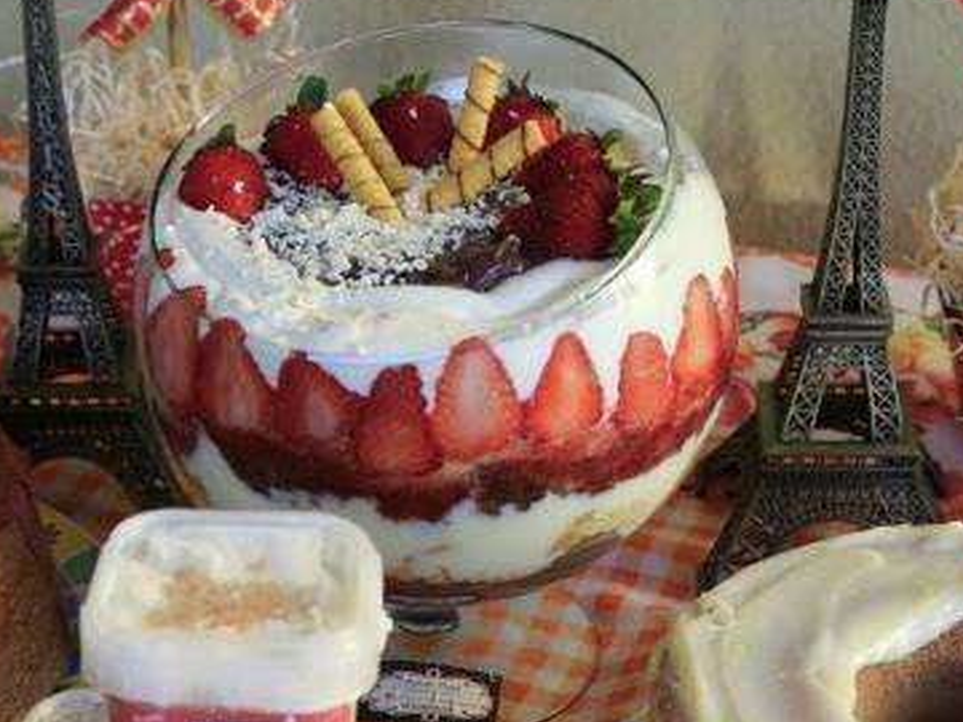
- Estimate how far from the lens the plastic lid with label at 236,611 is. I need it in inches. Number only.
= 30.6
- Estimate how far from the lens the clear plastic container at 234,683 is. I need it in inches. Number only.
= 29.9
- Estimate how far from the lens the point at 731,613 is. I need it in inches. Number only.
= 34.9
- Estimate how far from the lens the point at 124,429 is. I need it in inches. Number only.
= 43.6
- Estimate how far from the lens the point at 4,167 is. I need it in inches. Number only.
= 55.9
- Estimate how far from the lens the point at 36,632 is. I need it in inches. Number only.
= 39.2
